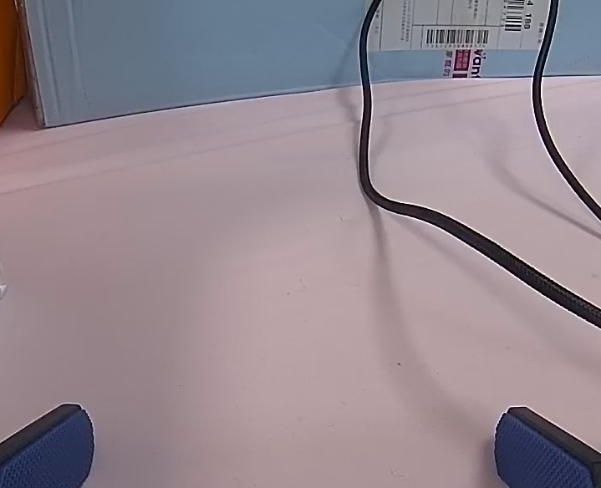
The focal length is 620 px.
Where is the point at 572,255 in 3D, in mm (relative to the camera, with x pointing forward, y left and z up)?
(215, -100, -4)

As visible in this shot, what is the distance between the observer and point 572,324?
0.185 metres

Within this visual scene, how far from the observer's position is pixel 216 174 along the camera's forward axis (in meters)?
0.260

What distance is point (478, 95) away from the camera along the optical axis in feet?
1.110

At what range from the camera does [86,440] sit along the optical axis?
0.136 meters

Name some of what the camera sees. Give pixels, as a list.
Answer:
- black cable (561, 293)

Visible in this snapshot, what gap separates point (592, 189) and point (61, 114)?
25.8cm

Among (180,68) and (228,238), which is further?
(180,68)

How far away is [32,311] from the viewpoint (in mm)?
189

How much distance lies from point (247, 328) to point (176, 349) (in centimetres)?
2.2

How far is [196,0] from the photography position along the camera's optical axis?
0.944 ft

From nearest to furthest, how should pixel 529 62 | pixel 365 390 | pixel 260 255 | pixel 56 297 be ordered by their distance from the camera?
pixel 365 390, pixel 56 297, pixel 260 255, pixel 529 62

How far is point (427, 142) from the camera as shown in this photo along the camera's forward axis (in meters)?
0.285

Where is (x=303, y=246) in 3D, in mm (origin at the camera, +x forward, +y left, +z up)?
(218, -1, -1)

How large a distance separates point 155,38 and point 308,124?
8.7 cm

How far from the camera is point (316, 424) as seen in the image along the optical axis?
0.155 meters

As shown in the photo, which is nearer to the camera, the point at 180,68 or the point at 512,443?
the point at 512,443

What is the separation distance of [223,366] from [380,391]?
0.044m
